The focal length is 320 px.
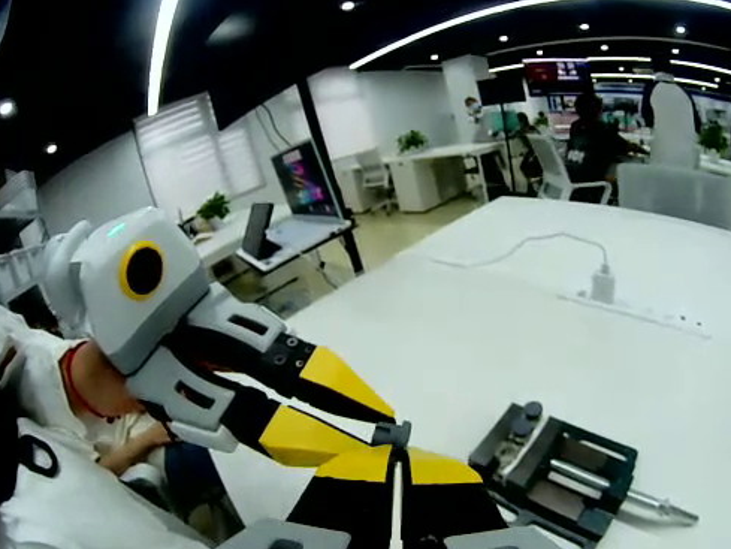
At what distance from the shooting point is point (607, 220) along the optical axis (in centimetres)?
70.8

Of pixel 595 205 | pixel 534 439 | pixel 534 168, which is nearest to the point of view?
pixel 534 439

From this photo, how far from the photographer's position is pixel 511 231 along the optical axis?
0.798 metres

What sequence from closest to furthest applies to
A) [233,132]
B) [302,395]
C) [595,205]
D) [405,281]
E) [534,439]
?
1. [302,395]
2. [534,439]
3. [405,281]
4. [595,205]
5. [233,132]

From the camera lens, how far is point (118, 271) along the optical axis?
0.370 feet

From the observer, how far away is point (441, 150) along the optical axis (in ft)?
12.995

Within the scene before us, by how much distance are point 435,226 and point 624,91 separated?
15.073 ft

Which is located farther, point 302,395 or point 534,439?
point 534,439

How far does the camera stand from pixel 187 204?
3745 millimetres

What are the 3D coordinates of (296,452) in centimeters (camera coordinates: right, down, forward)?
(-2.9, 7.1, 11.1)

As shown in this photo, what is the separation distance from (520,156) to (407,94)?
8.542 feet

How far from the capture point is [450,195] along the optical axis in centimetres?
421.2

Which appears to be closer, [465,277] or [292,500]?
[292,500]

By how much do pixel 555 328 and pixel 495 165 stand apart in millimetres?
3994

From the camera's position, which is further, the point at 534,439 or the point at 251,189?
the point at 251,189

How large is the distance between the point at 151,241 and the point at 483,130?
448.7 centimetres

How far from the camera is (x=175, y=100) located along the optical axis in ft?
10.957

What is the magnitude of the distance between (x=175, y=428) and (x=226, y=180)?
15.026 feet

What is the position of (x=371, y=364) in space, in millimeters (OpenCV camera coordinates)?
(8, 136, 467)

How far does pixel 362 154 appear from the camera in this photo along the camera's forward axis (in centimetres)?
443.0

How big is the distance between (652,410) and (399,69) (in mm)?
6534

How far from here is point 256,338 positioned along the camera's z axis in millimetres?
154

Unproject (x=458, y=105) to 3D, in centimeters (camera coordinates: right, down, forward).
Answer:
(178.8, -344.5, 555.2)
